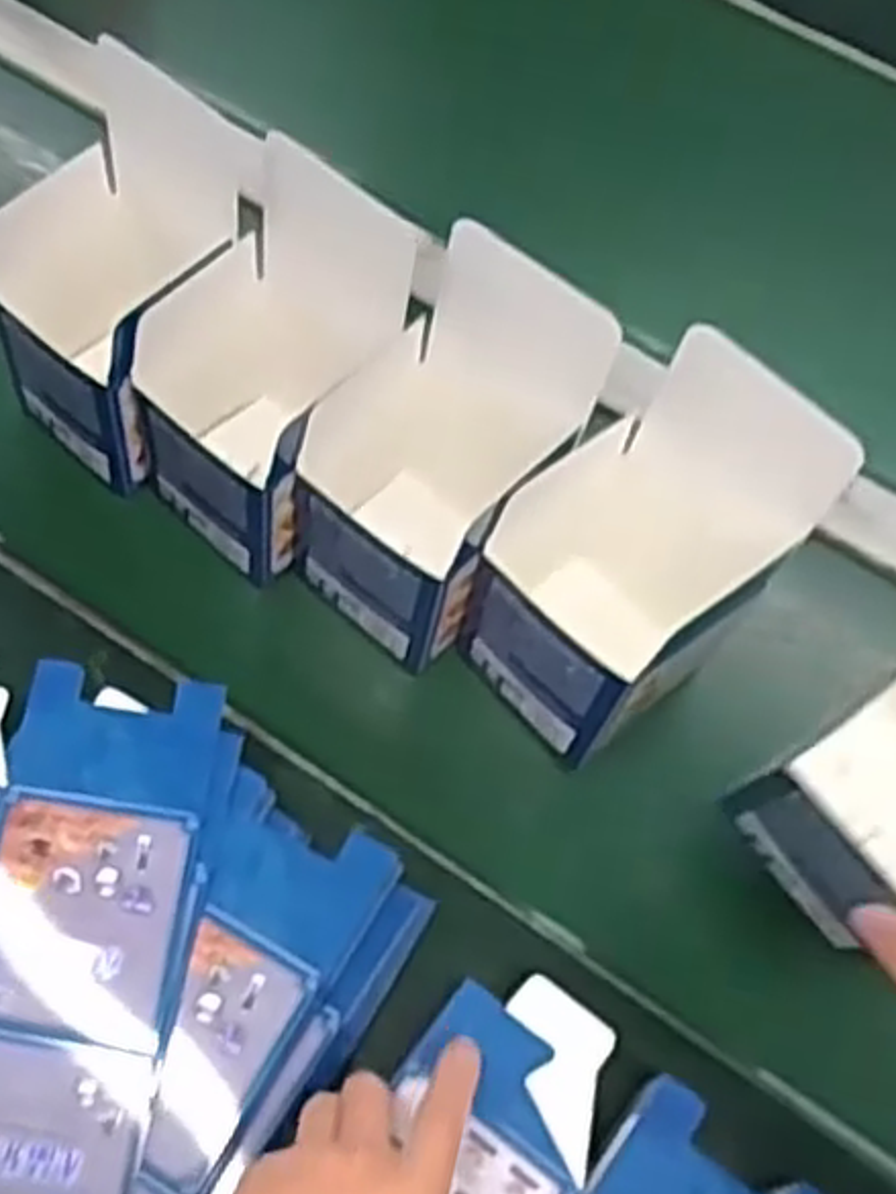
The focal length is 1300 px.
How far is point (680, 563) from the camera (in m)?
0.494
